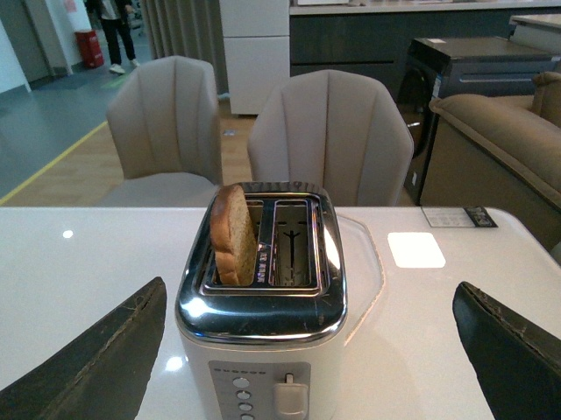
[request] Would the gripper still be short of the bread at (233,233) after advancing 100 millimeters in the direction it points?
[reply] Yes
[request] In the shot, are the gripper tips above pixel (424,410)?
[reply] Yes
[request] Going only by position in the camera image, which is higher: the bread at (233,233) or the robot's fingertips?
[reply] The bread at (233,233)
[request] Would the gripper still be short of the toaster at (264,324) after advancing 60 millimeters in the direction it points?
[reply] Yes
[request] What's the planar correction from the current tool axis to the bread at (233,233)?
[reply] 0.055 meters to the left / 0.117 meters down
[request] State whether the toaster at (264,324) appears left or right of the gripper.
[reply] Left
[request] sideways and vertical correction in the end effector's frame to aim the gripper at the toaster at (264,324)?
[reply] 0.021 meters to the left / 0.143 meters down
